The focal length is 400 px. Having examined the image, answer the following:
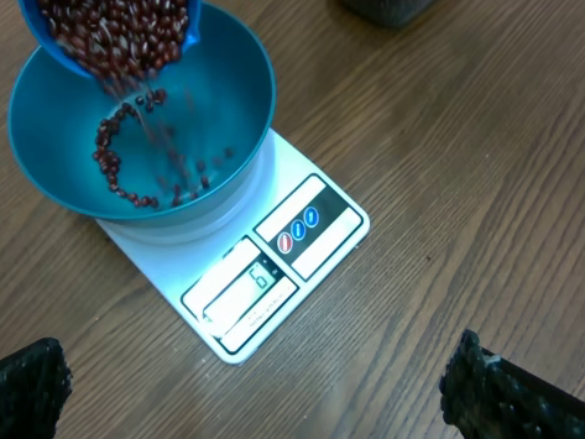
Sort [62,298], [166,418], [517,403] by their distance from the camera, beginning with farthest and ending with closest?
[62,298]
[166,418]
[517,403]

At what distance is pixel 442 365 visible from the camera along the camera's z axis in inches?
11.46

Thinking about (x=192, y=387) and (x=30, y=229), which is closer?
(x=192, y=387)

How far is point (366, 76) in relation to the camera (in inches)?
14.96

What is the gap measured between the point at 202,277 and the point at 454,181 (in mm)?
221

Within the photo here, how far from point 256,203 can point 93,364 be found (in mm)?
167

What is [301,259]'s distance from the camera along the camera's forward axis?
29.8 centimetres

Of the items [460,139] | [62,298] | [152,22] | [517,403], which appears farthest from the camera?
[460,139]

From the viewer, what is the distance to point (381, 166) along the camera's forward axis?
0.35 meters

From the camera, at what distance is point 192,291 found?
0.28 metres

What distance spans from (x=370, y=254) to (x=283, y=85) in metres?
0.17

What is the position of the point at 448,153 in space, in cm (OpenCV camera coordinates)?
(13.3, -5.6, 35.3)

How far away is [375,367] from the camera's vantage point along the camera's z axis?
288 millimetres

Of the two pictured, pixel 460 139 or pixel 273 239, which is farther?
pixel 460 139

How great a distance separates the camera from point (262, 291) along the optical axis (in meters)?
0.29

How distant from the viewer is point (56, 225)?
31.6cm

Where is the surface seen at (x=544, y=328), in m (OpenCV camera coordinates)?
(0.183, 0.079, 0.304)

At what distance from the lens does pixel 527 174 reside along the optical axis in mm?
349

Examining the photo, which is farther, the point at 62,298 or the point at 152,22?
the point at 62,298

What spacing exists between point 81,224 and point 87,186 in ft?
0.18

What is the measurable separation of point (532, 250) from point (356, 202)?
14.0 centimetres

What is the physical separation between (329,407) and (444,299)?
116 mm

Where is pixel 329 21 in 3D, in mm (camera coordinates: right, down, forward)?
(36, -198, 404)
